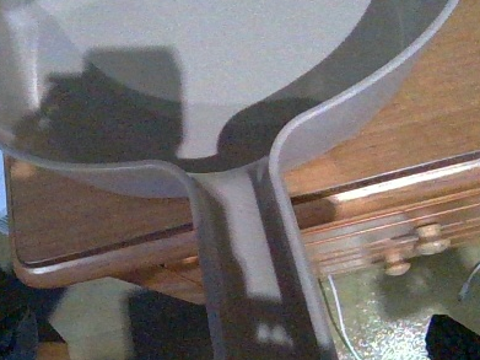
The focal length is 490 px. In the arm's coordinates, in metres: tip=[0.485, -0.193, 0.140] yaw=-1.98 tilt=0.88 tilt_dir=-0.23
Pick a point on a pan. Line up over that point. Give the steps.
Pan: pixel (197, 64)
Spot straight below the gripper: (245, 345)
Error right in the picture: about -0.027 m
Error up in the picture: about 0.144 m
Picture right, in the arm's axes = (cos(yaw), sin(yaw)) = (cos(-1.98), sin(-1.98)) = (-0.398, -0.917)
Picture up, in the arm's axes = (-sin(yaw), cos(yaw)) = (0.917, -0.398)
Move = error right * picture right + error up * picture up = -0.027 * (-0.398, -0.917) + 0.144 * (0.917, -0.398) = (0.143, -0.033) m
Target = tip + move = (0.485, -0.193) + (0.143, -0.033) = (0.628, -0.226) m
Distance to move = sqrt(0.143^2 + (-0.033)^2) = 0.147 m
Lined up to begin with (within 0.02 m)? 0.147 >= 0.02, so no
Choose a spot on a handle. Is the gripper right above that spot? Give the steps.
Handle: pixel (276, 359)
Spot straight below the gripper: (245, 345)
Error right in the picture: about 0.008 m
Error up in the picture: about -0.004 m
Picture right, in the arm's axes = (cos(yaw), sin(yaw)) = (cos(-1.98), sin(-1.98)) = (-0.398, -0.917)
Picture up, in the arm's axes = (-sin(yaw), cos(yaw)) = (0.917, -0.398)
Move = error right * picture right + error up * picture up = 0.008 * (-0.398, -0.917) + (-0.004) * (0.917, -0.398) = (-0.007, -0.006) m
Target = tip + move = (0.485, -0.193) + (-0.007, -0.006) = (0.478, -0.199) m
Distance to move = sqrt((-0.007)^2 + (-0.006)^2) = 0.009 m
Lined up (within 0.02 m)? 0.009 < 0.02, so yes
